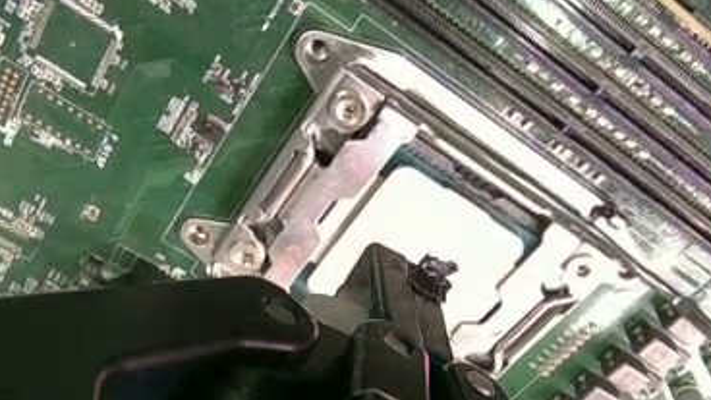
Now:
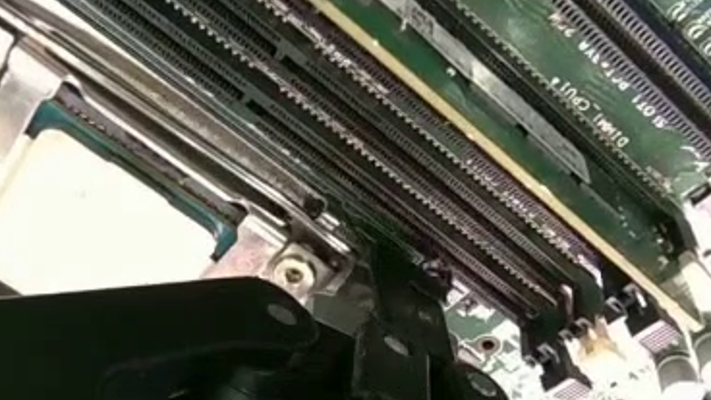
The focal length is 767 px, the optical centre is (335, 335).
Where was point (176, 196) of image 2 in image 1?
[492, 214]
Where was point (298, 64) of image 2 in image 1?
[612, 96]
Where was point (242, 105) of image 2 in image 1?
[561, 133]
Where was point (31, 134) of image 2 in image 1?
[384, 173]
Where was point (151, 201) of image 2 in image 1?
[475, 218]
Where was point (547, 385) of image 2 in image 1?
out of view
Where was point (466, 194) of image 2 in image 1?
out of view
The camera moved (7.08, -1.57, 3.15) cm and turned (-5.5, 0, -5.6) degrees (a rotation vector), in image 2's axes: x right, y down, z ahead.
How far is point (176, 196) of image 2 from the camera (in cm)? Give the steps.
Same point in image 1: (492, 214)
Lens distortion: small
With the camera's turn undone = (492, 214) rotated by (5.5, 0, 5.6) degrees = (510, 154)
Parallax in x = 510 − 176 = 334 px
Pixels from centre = 510 − 335 = 175 px
Depth = (focal length × move right − pixels from centre × move ahead) ÷ parallax = (767 × 7.08 − 175 × 3.15) ÷ 334 = (5430.36 − 551.25) ÷ 334 = 4879.11 ÷ 334 = 14.6 cm
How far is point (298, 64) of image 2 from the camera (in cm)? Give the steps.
Same point in image 1: (612, 96)
Lens distortion: small
With the camera's turn undone = (612, 96) rotated by (5.5, 0, 5.6) degrees = (648, 42)
Parallax in x = 648 − 298 = 350 px
Pixels from centre = 648 − 335 = 313 px
Depth = (focal length × move right − pixels from centre × move ahead) ÷ parallax = (767 × 7.08 − 313 × 3.15) ÷ 350 = (5430.36 − 985.95) ÷ 350 = 4444.41 ÷ 350 = 12.7 cm
